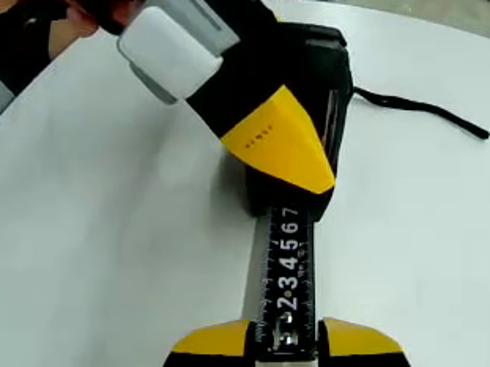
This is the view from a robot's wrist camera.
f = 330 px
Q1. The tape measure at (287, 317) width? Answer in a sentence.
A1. My estimate is 0.8 in.

